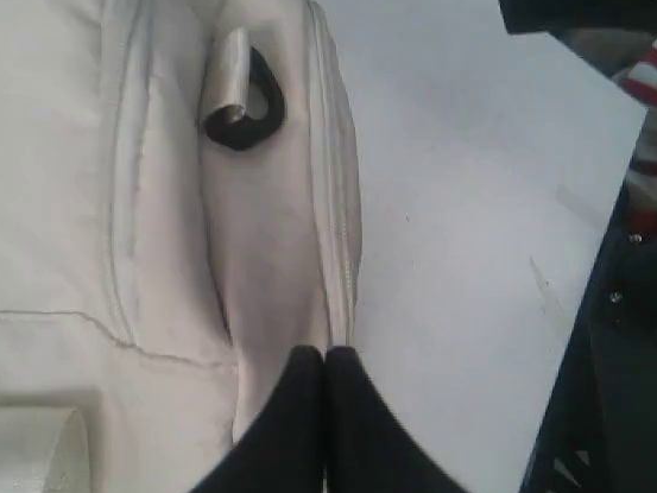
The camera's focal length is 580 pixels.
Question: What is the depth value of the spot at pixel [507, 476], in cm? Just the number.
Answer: 37.9

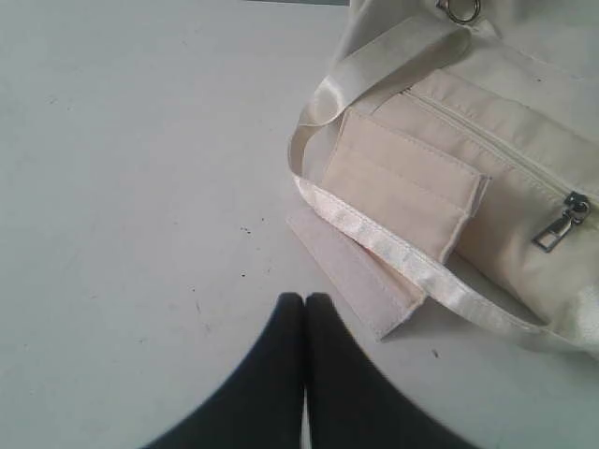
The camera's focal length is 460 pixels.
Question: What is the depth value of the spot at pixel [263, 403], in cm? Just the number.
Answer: 7.0

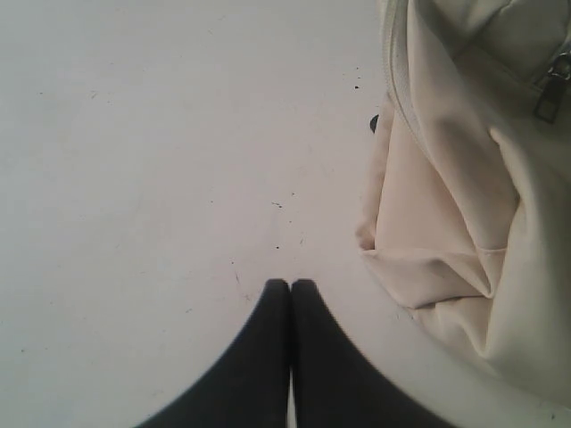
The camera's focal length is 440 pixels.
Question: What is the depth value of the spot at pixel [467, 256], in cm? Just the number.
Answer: 21.4

